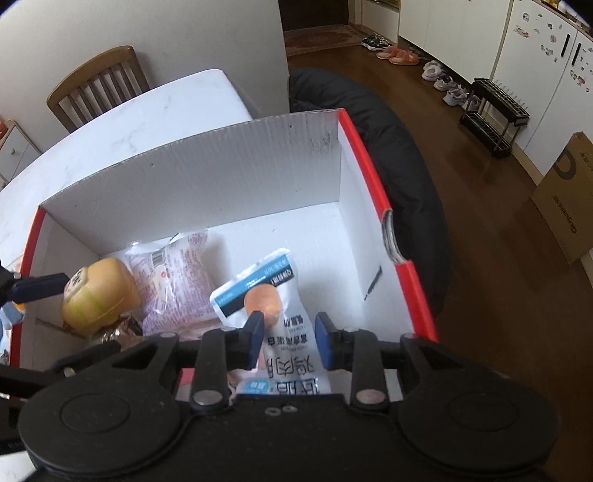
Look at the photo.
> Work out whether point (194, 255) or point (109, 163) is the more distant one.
point (109, 163)
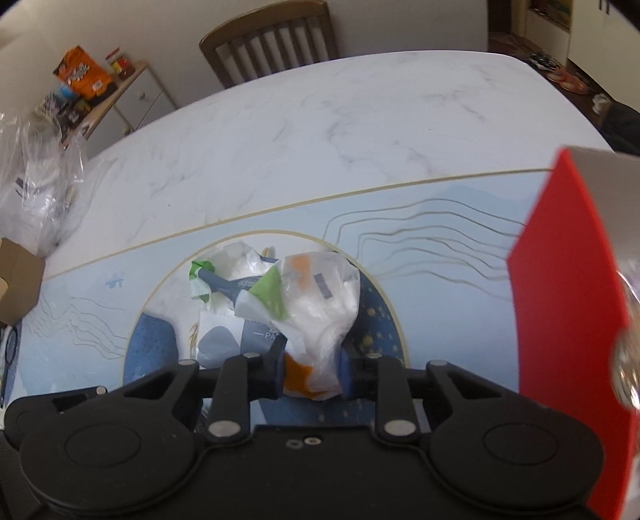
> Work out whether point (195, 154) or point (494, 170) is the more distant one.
point (195, 154)
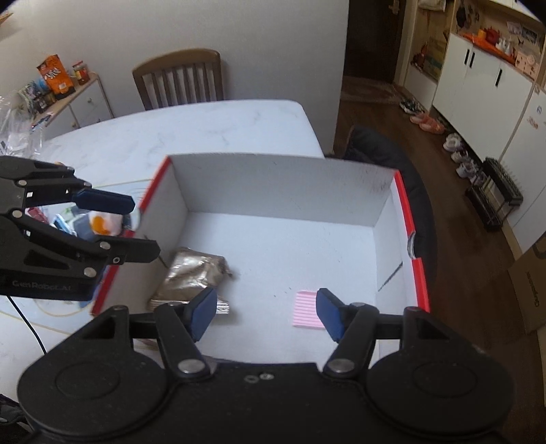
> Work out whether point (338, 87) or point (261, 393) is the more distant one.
point (338, 87)
